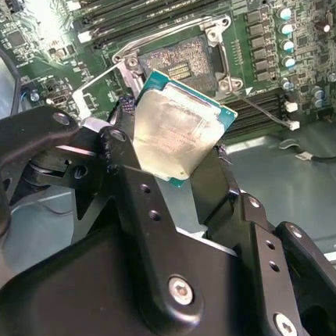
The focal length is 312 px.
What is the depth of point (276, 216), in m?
0.235
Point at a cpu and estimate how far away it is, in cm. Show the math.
Position in the image: (180, 130)
Endpoints: (134, 111), (209, 150)
Apparent size = √((209 − 134)² + (150 − 111)²) = 85 px
Real size ≈ 4.1 cm
Distance from the camera = focal length × real size / apparent size = 312 × 4.1 / 85 = 15.0 cm
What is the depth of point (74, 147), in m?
0.105
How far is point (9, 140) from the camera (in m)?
0.083
